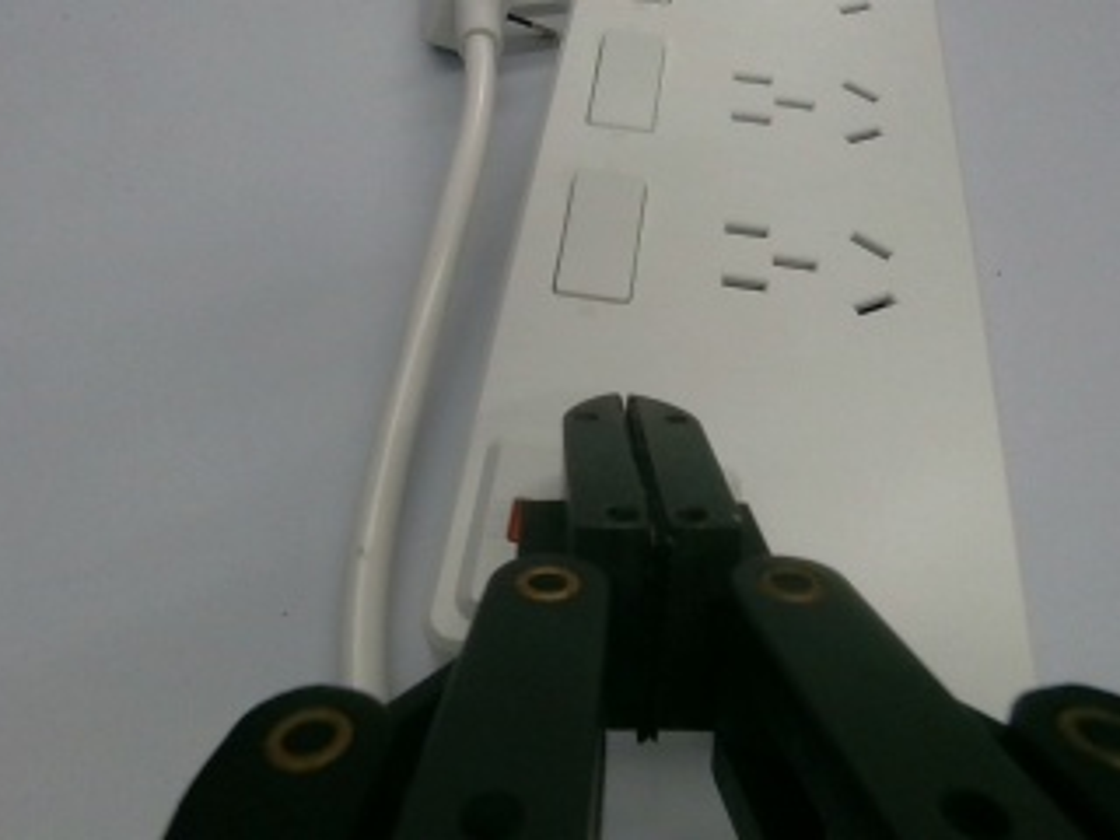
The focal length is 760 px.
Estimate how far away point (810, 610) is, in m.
0.069
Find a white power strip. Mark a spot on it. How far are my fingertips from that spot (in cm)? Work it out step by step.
Where the fingertips would meet: at (611, 470), depth ≈ 11.4 cm
White power strip: at (743, 285), depth ≈ 13.8 cm
Ahead = object depth − fingertip depth = 13.8 − 11.4 = 2.4 cm
Right of the fingertips ≈ 2.6 cm
Down from the fingertips ≈ -3.2 cm
Total distance = √(ahead² + right² + down²) = √(2.4² + 2.6² + (-3.2)²) = 4.8 cm
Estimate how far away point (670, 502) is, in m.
0.081
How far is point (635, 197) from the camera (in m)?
0.146
